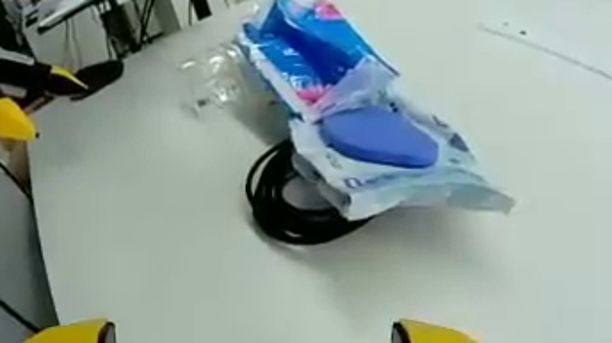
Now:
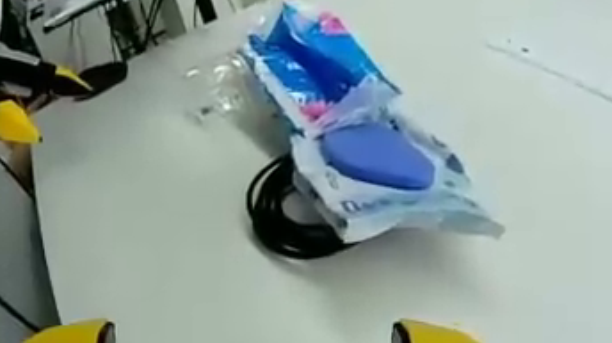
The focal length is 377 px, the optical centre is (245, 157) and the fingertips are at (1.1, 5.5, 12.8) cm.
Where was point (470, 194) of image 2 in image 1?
[476, 169]
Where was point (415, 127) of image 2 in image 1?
[415, 108]
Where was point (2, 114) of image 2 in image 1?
out of view
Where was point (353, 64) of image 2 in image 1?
[349, 47]
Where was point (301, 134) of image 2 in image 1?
[299, 118]
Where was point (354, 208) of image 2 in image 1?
[357, 185]
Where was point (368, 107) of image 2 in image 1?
[366, 90]
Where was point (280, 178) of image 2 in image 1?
[280, 164]
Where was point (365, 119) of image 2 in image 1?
[364, 103]
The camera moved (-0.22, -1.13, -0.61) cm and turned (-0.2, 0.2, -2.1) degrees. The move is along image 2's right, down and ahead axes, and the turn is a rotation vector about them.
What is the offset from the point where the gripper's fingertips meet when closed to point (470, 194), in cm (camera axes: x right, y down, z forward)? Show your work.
Same point in image 1: (476, 169)
Lens distortion: too large to triangulate
Estimated depth ≈ 20.8 cm
Right of the camera ≈ 14.3 cm
Down from the camera ≈ 2.4 cm
From the fingertips = (right, down, depth) - fingertips = (14.3, 2.4, 20.8) - (1.1, 5.5, 12.8) = (13.2, -3.1, 8.0) cm
Between the fingers? no
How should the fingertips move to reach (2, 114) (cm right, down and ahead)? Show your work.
Same point in image 1: out of view, so can't triangulate
Estimated depth ≈ 26.2 cm
Right of the camera ≈ -20.0 cm
Down from the camera ≈ -3.5 cm
From the fingertips = (right, down, depth) - fingertips = (-20.0, -3.5, 26.2) - (1.1, 5.5, 12.8) = (-21.1, -9.0, 13.4) cm
Between the fingers? no
